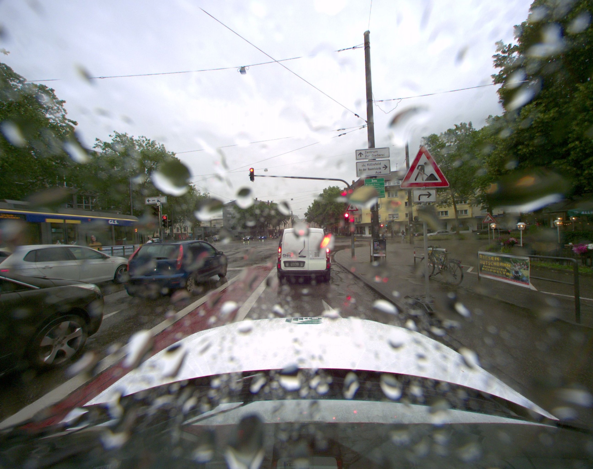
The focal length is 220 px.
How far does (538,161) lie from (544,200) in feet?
8.51

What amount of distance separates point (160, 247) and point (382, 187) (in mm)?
10068

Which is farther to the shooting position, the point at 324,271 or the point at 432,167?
the point at 324,271

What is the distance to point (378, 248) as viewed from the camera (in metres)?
11.6

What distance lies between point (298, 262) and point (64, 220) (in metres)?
12.7

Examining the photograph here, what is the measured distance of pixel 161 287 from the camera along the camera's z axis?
17.9 ft

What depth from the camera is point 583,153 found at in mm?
11535

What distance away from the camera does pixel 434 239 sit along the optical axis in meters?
32.4

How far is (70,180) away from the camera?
3181 cm

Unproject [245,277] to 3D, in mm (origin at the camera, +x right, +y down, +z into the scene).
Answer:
(-2012, 1596, 8064)

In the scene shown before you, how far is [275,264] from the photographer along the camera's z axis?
690 centimetres

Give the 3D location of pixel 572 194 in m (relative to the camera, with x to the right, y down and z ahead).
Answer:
(20.78, -2.91, 16.95)

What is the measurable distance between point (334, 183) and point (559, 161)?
1265 centimetres

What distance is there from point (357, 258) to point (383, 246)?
3.10m

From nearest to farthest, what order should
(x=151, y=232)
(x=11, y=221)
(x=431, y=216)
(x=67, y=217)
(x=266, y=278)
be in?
(x=151, y=232) → (x=266, y=278) → (x=11, y=221) → (x=67, y=217) → (x=431, y=216)

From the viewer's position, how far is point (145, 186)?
46745 mm

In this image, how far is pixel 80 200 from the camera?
4443 cm

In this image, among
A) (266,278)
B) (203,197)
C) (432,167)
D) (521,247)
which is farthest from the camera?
(203,197)

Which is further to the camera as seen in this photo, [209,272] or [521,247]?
[521,247]

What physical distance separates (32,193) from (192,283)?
132ft

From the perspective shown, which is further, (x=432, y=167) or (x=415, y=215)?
(x=415, y=215)

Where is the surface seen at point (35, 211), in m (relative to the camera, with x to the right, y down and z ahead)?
(-12.27, -0.99, 10.26)

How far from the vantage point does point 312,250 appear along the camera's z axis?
6946 millimetres
